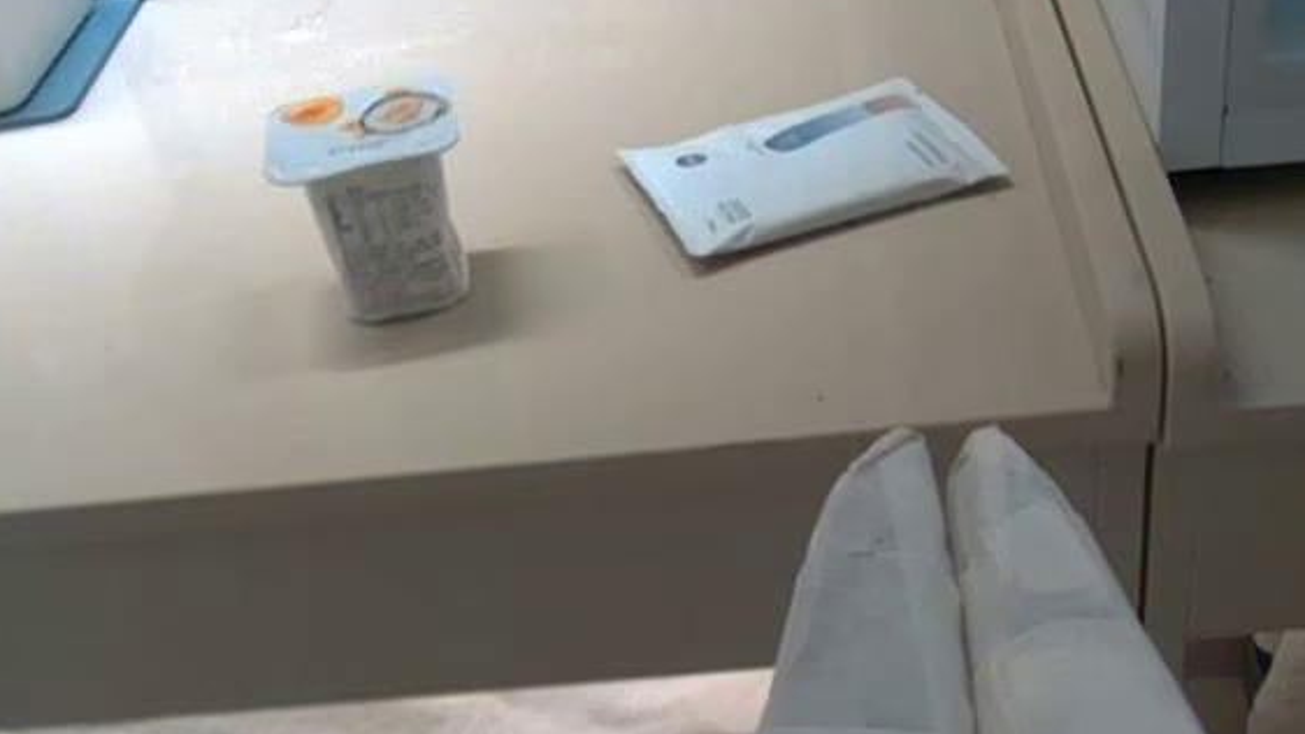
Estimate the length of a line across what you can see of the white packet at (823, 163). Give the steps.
Real span ≈ 12.3 cm
Endpoints: (657, 207), (965, 126)
Span in the image = √((965 − 657)² + (207 − 126)²) = 318 px
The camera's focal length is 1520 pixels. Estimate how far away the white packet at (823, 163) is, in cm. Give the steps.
Depth = focal length × real span ÷ span in the image = 1520 × 12.3 ÷ 318 = 58.8 cm
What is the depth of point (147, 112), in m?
0.693
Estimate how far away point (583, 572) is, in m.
0.483
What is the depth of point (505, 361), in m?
0.498
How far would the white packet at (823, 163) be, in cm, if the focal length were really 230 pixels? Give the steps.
Depth = focal length × real span ÷ span in the image = 230 × 12.3 ÷ 318 = 8.9 cm
